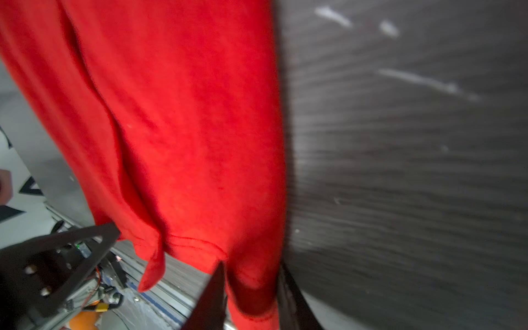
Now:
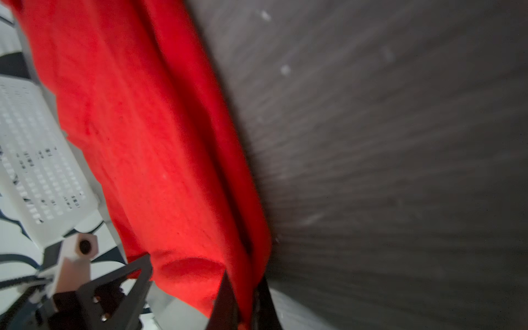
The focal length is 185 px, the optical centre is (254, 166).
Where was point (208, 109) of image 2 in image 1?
moved
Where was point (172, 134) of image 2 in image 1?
moved
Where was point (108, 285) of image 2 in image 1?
moved
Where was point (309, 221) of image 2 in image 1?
moved
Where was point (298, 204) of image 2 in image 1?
moved
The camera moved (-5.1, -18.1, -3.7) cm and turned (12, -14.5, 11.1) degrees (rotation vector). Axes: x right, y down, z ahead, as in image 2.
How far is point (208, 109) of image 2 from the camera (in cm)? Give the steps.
Same point in image 1: it moved, so can't triangulate
Depth ~ 5.8 cm
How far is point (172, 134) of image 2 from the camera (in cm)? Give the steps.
Same point in image 1: it moved, so can't triangulate
Depth ~ 6.5 cm
